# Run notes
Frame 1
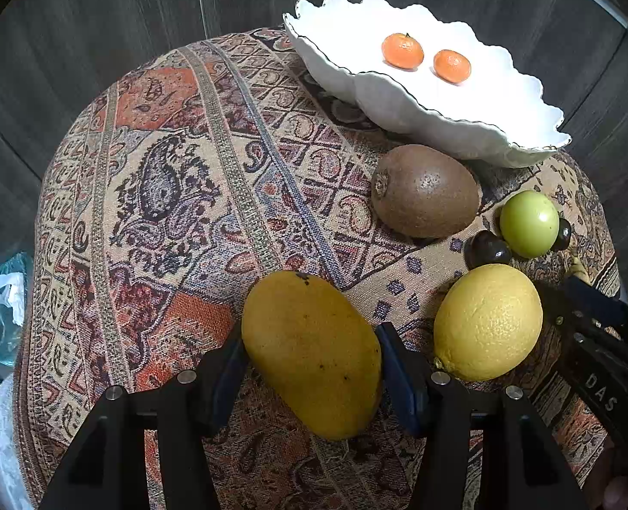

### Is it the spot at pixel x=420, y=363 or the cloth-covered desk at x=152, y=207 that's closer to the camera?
the spot at pixel x=420, y=363

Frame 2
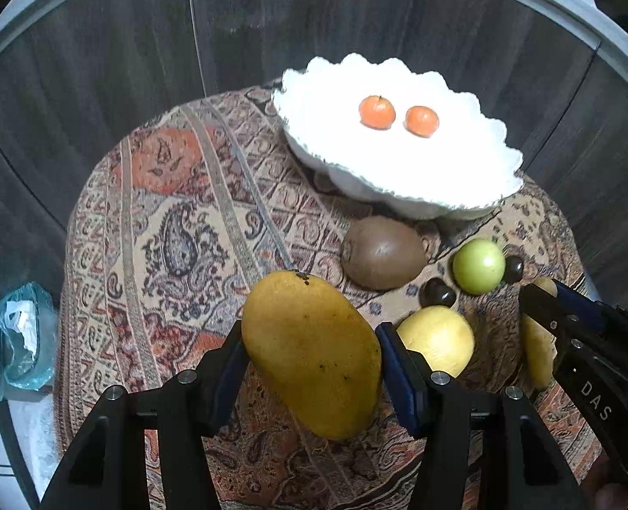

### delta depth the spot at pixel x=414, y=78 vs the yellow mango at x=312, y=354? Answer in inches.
approximately 8.4 in

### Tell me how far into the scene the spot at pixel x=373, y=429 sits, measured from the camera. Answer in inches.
approximately 6.0 in

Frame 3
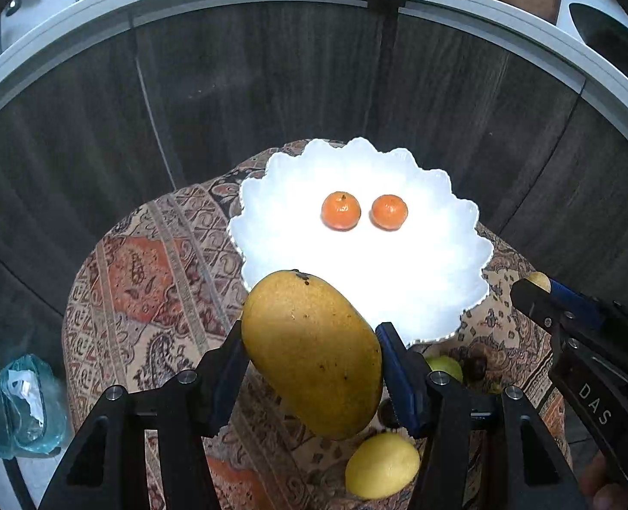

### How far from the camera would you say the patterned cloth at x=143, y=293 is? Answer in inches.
approximately 10.4 in

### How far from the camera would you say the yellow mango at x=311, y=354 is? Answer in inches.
approximately 3.5 in

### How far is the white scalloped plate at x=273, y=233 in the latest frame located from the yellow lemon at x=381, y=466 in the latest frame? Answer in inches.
approximately 10.0 in

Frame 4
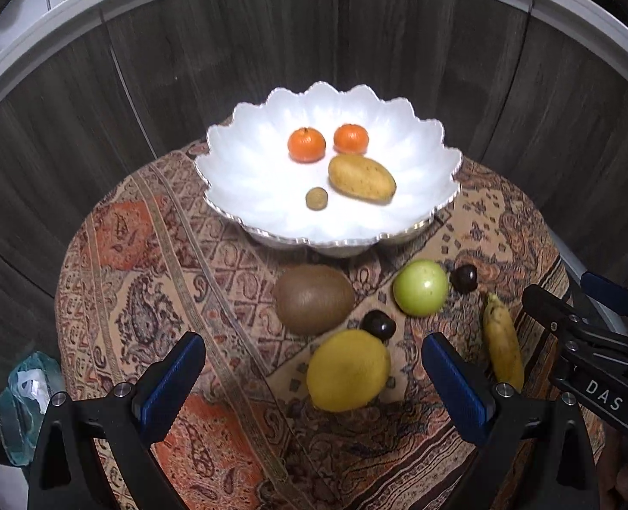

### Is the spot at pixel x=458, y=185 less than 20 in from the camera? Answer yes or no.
yes

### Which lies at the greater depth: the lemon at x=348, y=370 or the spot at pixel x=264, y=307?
the spot at pixel x=264, y=307

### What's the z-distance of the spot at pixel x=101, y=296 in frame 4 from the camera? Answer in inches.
approximately 9.0 in

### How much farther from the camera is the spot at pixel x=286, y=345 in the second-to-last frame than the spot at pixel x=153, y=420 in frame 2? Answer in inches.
1.2 in

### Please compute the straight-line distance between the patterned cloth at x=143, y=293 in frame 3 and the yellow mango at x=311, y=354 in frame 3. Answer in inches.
approximately 10.4 in

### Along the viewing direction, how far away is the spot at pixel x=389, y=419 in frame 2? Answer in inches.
approximately 6.1 in

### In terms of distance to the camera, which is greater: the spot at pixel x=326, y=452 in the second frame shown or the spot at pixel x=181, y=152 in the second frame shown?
the spot at pixel x=181, y=152 in the second frame shown

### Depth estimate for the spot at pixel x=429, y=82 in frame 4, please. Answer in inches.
approximately 14.4 in

